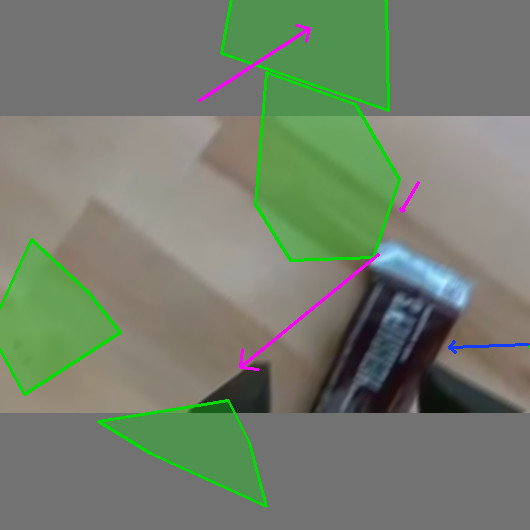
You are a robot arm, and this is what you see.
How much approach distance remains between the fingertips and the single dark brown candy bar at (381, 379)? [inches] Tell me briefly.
About 1.1 inches, forward only.

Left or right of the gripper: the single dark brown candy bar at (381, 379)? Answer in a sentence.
For the single dark brown candy bar at (381, 379), it's right.

